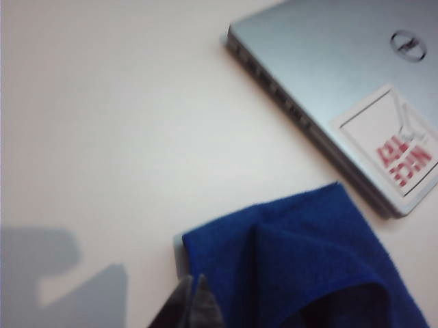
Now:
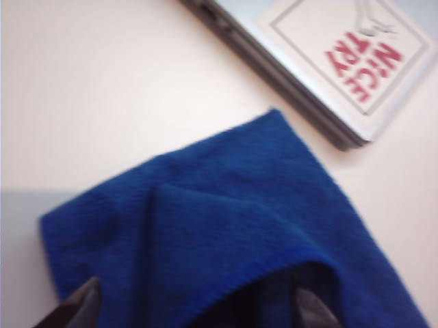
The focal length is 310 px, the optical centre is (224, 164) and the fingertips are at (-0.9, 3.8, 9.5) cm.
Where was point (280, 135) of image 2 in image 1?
[341, 202]
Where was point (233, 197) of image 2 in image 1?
[317, 239]
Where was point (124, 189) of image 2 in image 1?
[236, 223]
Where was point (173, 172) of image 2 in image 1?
[266, 217]
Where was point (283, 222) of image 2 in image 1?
[356, 258]
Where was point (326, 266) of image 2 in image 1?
[383, 288]
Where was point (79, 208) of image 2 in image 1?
[210, 232]
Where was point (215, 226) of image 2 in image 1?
[310, 255]
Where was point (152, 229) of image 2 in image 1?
[258, 253]
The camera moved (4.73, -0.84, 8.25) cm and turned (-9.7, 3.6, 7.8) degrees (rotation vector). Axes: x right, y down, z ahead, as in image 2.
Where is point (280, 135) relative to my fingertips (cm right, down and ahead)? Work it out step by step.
In image 1: (341, 202)
Lens distortion: small
Corrected for the turn = (341, 202) rotated by (9.7, -3.6, -7.8) degrees = (319, 135)
Parallax in x = 319 - 280 = 39 px
Pixels from centre = 319 - 224 = 95 px
Depth = (focal length * move right - pixels from centre * move ahead) / parallax = (310 * 4.73 - 95 * 8.25) / 39 = (1466.3 - 783.75) / 39 = 682.55 / 39 = 17.5 cm
Right of the camera = (x - centre x) * depth / focal length = (280 - 224) * 17.5 / 310 = 3.2 cm
Down from the camera = (y - centre y) * depth / focal length = (135 - 164) * 17.5 / 310 = -1.6 cm
Offset = (right, down, depth) - fingertips = (3.2, -1.6, 17.5) - (-0.9, 3.8, 9.5) = (4.1, -5.4, 8.0) cm
Is that point where the fingertips would close? no
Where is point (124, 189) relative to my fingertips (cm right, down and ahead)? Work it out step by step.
In image 1: (236, 223)
Lens distortion: small
Corrected for the turn = (236, 223) rotated by (9.7, -3.6, -7.8) degrees = (221, 169)
Parallax in x = 221 - 124 = 97 px
Pixels from centre = 221 - 224 = -3 px
Depth = (focal length * move right - pixels from centre * move ahead) / parallax = (310 * 4.73 - (-3) * 8.25) / 97 = (1466.3 - (-24.75)) / 97 = 1491.05 / 97 = 15.4 cm
Right of the camera = (x - centre x) * depth / focal length = (124 - 224) * 15.4 / 310 = -5.0 cm
Down from the camera = (y - centre y) * depth / focal length = (189 - 164) * 15.4 / 310 = 1.2 cm
Offset = (right, down, depth) - fingertips = (-5.0, 1.2, 15.4) - (-0.9, 3.8, 9.5) = (-4.1, -2.6, 5.9) cm
Is that point where the fingertips would close? no
